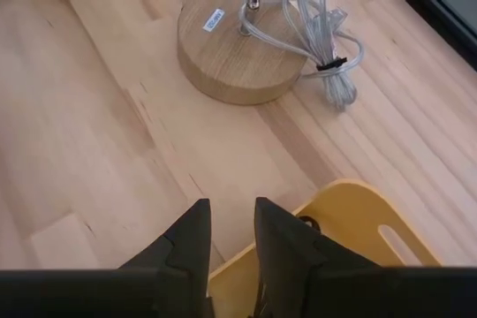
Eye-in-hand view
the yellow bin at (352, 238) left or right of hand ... Right
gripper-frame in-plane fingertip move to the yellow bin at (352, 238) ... Right: 11.2 centimetres and down: 9.2 centimetres
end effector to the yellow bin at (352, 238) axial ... 10.9 centimetres
